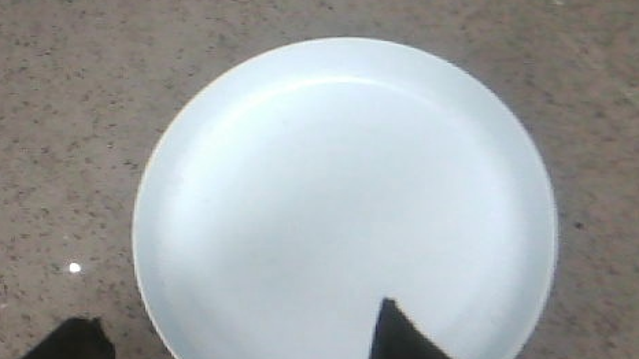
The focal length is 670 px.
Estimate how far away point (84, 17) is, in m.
0.37
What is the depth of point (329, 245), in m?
0.31
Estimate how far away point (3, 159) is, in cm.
34.9
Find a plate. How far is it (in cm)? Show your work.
Location: (340, 174)
Edge pixels: (150, 313), (535, 150)
Apparent size = √((535 - 150)² + (313 - 150)²) = 418 px
Physical size ≈ 18.5 cm
Distance from the camera = focal length · physical size / apparent size = 670 · 18.5 / 418 = 29.7 cm
